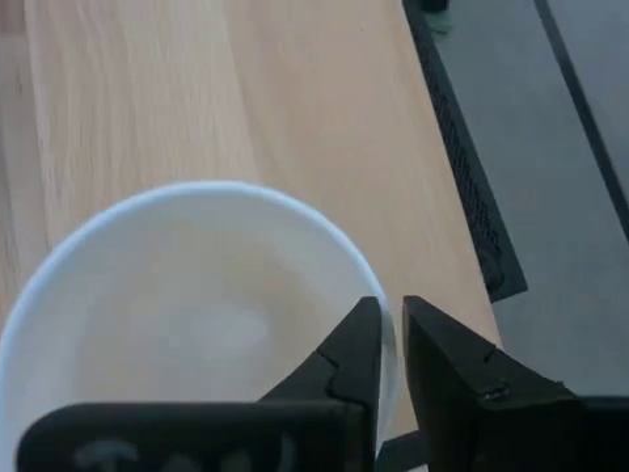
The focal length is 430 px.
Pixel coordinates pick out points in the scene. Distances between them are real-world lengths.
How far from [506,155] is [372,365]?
1660 mm

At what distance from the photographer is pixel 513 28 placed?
172.3cm

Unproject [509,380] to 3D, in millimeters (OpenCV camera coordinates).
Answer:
(29, 22, 61)

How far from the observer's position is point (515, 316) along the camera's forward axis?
136.5cm

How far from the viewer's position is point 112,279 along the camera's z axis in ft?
0.382

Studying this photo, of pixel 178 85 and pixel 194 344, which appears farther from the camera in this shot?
pixel 178 85

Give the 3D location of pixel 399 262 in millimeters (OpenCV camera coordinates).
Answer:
(42, 13, 205)

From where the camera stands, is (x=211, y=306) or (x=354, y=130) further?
(x=354, y=130)

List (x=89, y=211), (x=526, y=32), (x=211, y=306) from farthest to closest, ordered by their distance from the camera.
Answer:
(x=526, y=32), (x=89, y=211), (x=211, y=306)

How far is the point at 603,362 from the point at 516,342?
0.358 meters

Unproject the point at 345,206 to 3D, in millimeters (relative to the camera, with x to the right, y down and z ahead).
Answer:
(15, -14, 207)

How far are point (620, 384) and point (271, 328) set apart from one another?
171.7cm

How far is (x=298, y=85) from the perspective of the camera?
0.719 feet

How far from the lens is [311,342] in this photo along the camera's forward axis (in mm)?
132

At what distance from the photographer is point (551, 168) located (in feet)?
5.147

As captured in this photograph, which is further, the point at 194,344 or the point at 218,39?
the point at 218,39

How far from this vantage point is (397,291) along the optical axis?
0.661ft

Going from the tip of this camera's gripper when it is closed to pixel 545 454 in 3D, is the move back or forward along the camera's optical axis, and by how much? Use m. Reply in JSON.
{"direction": "back", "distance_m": 0.065}

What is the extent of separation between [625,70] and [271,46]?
2.254m

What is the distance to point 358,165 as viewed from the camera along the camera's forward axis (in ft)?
0.703

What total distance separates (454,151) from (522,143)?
40.87 inches

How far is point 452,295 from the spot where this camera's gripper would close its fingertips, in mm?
111

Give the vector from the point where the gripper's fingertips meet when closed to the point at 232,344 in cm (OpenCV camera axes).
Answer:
(-4.5, 1.5, 2.7)

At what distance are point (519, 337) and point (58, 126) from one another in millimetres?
1452

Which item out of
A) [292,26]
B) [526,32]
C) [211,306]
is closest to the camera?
[211,306]

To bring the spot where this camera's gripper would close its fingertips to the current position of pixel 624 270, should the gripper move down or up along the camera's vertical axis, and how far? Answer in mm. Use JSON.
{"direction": "down", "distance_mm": 114}

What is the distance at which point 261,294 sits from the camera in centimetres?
13.1
